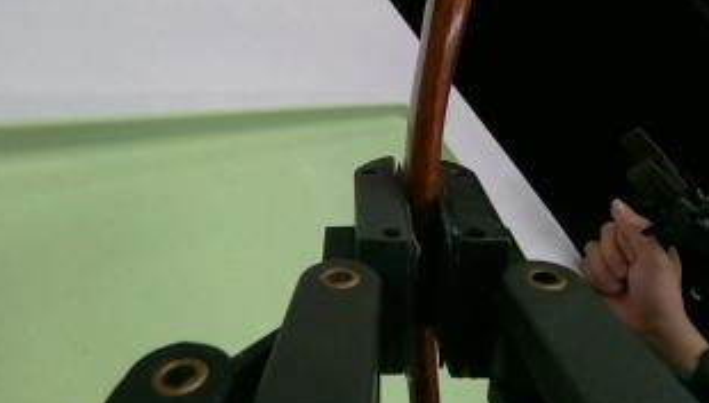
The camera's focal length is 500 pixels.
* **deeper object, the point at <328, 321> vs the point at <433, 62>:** the point at <433, 62>
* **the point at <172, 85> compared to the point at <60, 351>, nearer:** the point at <60, 351>
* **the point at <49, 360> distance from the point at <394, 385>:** 5.6 inches
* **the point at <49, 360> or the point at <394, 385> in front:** the point at <49, 360>
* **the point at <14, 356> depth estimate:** 5.1 inches
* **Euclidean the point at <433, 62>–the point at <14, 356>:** 5.0 inches
